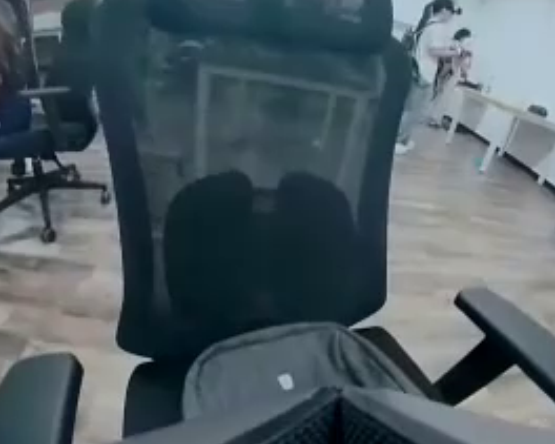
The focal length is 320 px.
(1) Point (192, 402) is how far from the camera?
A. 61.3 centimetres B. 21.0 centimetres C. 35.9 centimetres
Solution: C
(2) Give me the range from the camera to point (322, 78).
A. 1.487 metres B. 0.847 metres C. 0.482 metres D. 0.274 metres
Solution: C
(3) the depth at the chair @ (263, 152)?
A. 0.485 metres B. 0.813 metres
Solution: A
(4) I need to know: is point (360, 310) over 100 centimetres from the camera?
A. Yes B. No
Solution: B
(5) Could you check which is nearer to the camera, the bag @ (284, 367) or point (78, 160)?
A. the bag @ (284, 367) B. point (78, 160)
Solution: A
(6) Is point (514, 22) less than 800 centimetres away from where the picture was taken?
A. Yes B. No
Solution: A
